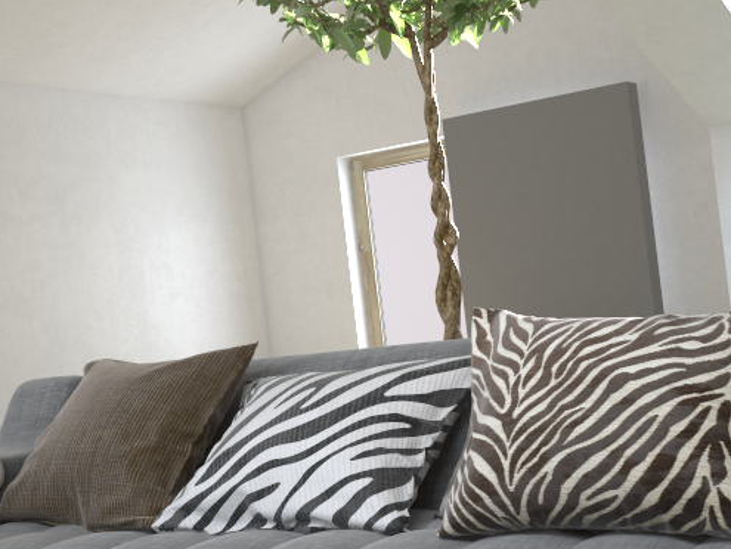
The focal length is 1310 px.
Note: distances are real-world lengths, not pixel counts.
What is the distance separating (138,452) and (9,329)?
7457 mm

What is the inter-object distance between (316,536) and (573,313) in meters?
8.11

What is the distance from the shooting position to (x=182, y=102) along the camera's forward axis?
11.4 m

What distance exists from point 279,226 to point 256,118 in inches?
40.2

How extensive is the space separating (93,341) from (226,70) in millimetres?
2635

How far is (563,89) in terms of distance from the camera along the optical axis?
10.3m

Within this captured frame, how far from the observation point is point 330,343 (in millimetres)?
11675

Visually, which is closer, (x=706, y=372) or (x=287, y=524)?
(x=706, y=372)

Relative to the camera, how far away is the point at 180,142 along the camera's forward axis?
1136cm

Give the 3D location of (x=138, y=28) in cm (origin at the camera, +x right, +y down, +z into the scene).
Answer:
(-171, -185, 991)

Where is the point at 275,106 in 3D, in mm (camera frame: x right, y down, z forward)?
(-815, -1518, 11915)

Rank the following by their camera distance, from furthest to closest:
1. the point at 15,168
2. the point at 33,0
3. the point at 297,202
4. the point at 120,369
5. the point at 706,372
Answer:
1. the point at 297,202
2. the point at 15,168
3. the point at 33,0
4. the point at 120,369
5. the point at 706,372

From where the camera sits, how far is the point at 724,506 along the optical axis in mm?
1630

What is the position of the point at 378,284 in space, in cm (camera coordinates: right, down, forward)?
(12, 9, 1162)

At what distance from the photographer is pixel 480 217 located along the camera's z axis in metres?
10.4

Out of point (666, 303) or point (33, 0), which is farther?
point (666, 303)

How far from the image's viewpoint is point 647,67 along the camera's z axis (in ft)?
32.5

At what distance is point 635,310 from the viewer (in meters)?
9.71

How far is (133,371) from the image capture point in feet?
8.62

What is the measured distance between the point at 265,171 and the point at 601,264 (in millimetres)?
3563

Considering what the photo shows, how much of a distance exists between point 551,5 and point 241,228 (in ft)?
11.4

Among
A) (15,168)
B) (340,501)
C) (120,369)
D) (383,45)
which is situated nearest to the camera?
(340,501)

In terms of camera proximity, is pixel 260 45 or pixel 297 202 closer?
pixel 260 45
